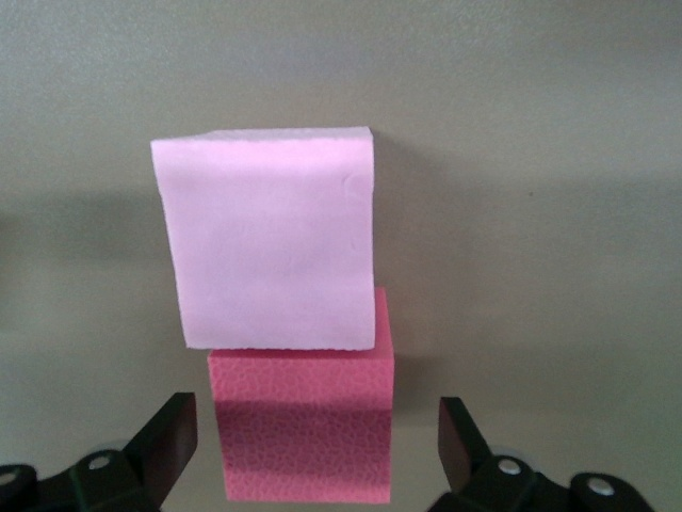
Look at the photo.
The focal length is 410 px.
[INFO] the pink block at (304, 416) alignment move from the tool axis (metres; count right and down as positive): -0.003, -0.014
